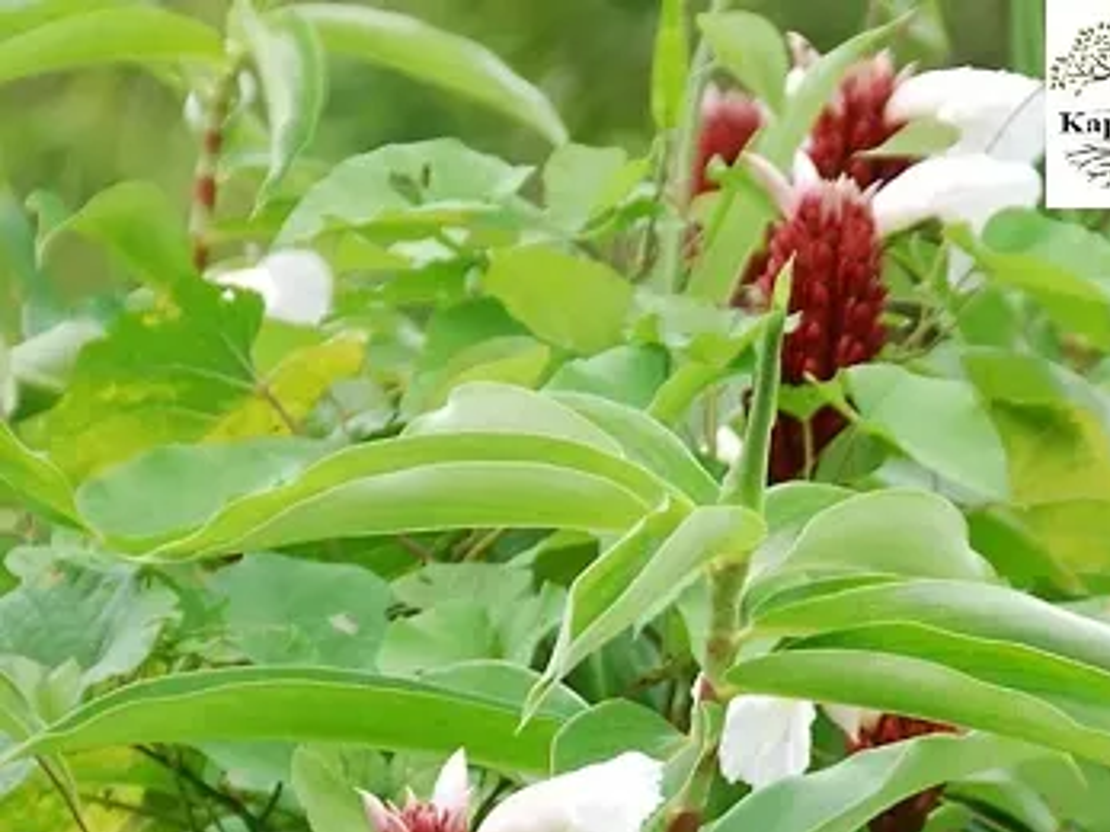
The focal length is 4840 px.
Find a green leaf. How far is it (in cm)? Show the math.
Position in the image: (398, 497)
Endpoints: (97, 523), (647, 478)
Size in the image = sqrt((647 - 97)**2 + (523 - 478)**2) = 552 px
Real size ~ 17.4 cm
Distance from the camera = focal length * real size / size in the image = 4840 * 17.4 / 552 = 152.6 cm
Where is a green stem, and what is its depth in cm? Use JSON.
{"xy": [705, 747], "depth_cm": 158.5}
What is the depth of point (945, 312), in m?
2.117
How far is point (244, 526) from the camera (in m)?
1.532
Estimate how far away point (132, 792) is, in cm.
196.0
